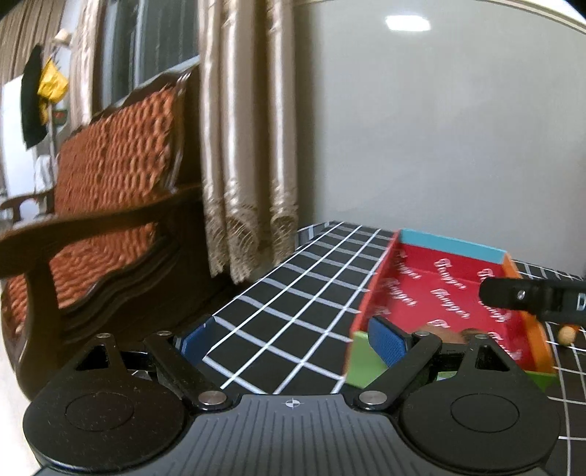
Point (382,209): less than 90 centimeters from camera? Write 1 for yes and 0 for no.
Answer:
1
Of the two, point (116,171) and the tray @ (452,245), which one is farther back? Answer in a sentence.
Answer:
Given point (116,171) and the tray @ (452,245), the farther one from the lens is point (116,171).
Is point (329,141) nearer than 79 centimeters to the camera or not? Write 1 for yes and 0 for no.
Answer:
1
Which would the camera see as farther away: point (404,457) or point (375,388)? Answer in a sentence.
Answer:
Of point (404,457) and point (375,388), the more remote from the camera is point (375,388).
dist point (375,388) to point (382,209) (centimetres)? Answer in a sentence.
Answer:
The estimated distance from point (382,209) to point (375,388) is 54.5 centimeters.
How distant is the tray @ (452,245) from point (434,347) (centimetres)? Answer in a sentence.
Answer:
Measured point to point, point (434,347) and the tray @ (452,245) are 31.3 centimeters apart.
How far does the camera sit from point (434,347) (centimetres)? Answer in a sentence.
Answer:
The depth at point (434,347) is 8.3 centimeters.
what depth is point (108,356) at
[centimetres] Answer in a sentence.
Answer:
The camera sees point (108,356) at a depth of 7.0 centimeters.
